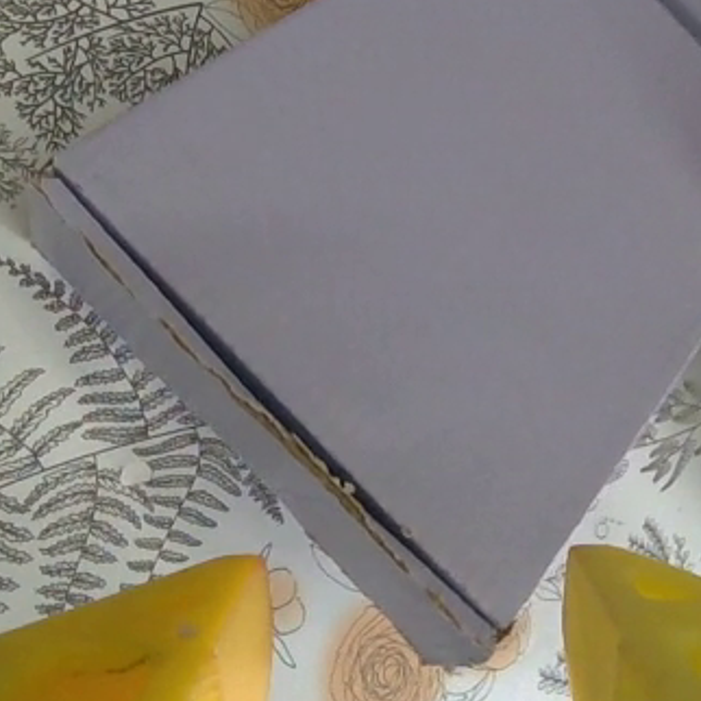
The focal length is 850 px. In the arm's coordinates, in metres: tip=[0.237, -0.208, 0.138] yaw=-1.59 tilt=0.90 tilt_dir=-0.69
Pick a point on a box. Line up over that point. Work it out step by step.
Box: at (427, 238)
Spot straight below the gripper: (75, 530)
Gap right in the image ~ 0.055 m
Gap up in the image ~ 0.062 m
Image right, in the arm's axes = (cos(yaw), sin(yaw)) = (cos(-1.59), sin(-1.59)) = (-0.019, -1.000)
Image up, in the arm's axes = (-sin(yaw), cos(yaw)) = (1.000, -0.019)
Move = gap right * image right + gap up * image up = 0.055 * (-0.019, -1.000) + 0.062 * (1.000, -0.019) = (0.061, -0.056) m
New position = tip + move = (0.237, -0.208) + (0.061, -0.056) = (0.298, -0.264) m
Distance to move = sqrt(0.061**2 + (-0.056)**2) = 0.083 m
Already lined up (within 0.02 m)? 0.083 >= 0.02, so no
